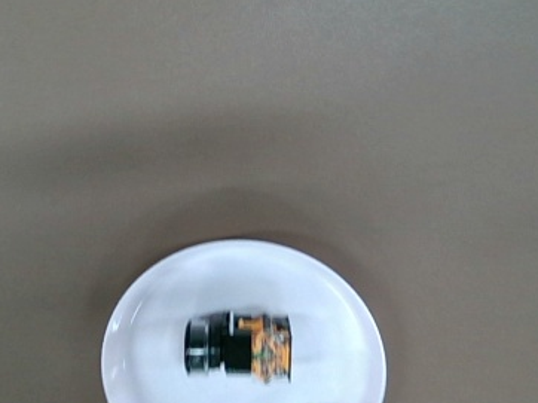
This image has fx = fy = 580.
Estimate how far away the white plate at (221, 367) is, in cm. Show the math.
Physical size ≈ 18.4 cm
Endpoints: (103, 367), (385, 367)
Apparent size = 385 - 103 = 282 px
Depth = focal length × physical size / apparent size = 580 × 18.4 / 282 = 37.8 cm
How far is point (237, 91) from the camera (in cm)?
33.8
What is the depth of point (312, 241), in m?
0.362
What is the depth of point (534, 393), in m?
0.384
